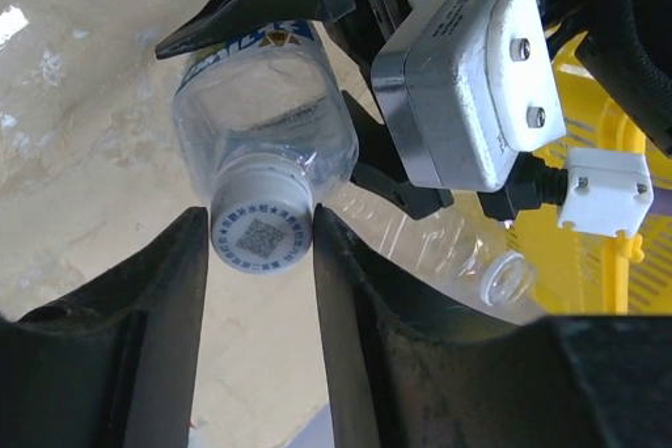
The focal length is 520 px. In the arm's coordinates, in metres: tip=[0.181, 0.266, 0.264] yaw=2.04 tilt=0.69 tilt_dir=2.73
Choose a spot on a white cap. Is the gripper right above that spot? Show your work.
White cap: pixel (262, 203)
Going straight down, the gripper lands at: (258, 217)
Gap right in the picture ≈ -0.001 m
Gap up in the picture ≈ 0.007 m
Picture right, in the arm's axes = (cos(yaw), sin(yaw)) = (cos(2.04), sin(2.04)) = (-0.452, 0.892)
Picture up, in the arm's axes = (-sin(yaw), cos(yaw)) = (-0.892, -0.452)
Move = gap right × picture right + gap up × picture up = -0.001 × (-0.452, 0.892) + 0.007 × (-0.892, -0.452) = (-0.006, -0.004) m
Goal = tip + move = (0.181, 0.266) + (-0.006, -0.004) = (0.175, 0.262) m
Length of the move = √((-0.006)² + (-0.004)²) = 0.007 m
Lined up (within 0.02 m)? 0.007 < 0.02, so yes
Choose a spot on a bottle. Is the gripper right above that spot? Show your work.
Bottle: pixel (262, 122)
Going straight down, the gripper lands at: (258, 217)
Gap right in the picture ≈ 0.023 m
Gap up in the picture ≈ 0.012 m
Picture right, in the arm's axes = (cos(yaw), sin(yaw)) = (cos(2.04), sin(2.04)) = (-0.452, 0.892)
Picture up, in the arm's axes = (-sin(yaw), cos(yaw)) = (-0.892, -0.452)
Move = gap right × picture right + gap up × picture up = 0.023 × (-0.452, 0.892) + 0.012 × (-0.892, -0.452) = (-0.021, 0.015) m
Goal = tip + move = (0.181, 0.266) + (-0.021, 0.015) = (0.160, 0.281) m
Length of the move = √((-0.021)² + 0.015²) = 0.026 m
Lined up (within 0.02 m)? 0.026 ≥ 0.02, so no
